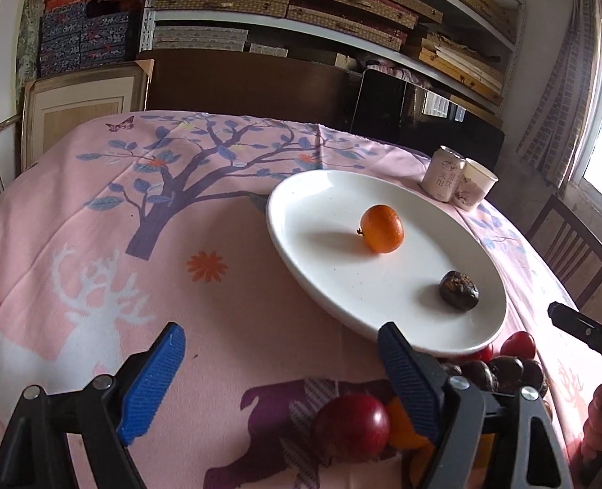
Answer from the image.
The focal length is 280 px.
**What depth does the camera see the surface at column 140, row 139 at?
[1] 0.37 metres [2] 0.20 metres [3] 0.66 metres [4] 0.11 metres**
1

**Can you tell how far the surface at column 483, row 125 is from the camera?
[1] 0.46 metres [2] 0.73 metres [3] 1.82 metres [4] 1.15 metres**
4

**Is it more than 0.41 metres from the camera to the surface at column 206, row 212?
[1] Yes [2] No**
2

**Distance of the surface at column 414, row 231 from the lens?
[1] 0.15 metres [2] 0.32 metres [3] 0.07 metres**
2

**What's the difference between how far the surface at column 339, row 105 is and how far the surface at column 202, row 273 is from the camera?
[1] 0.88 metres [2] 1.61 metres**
1

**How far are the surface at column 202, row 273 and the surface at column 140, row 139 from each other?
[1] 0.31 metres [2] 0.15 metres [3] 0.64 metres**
1

